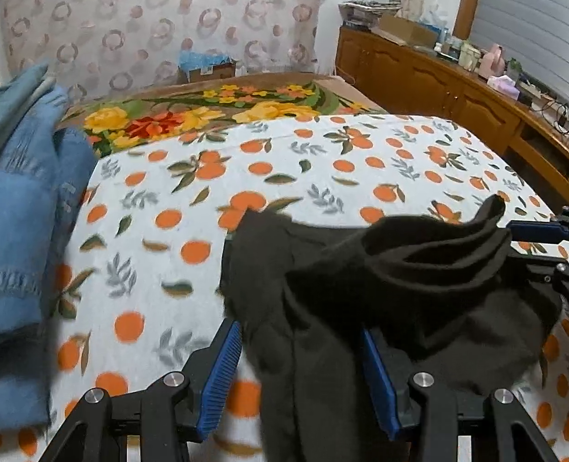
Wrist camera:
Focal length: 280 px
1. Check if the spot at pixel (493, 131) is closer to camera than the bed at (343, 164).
no
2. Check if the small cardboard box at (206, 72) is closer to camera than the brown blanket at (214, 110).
no
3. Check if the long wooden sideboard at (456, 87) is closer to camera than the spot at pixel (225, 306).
no
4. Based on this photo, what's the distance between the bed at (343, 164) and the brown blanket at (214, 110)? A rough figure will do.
approx 33 inches
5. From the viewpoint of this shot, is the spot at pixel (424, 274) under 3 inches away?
no
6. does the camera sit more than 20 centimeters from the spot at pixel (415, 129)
yes
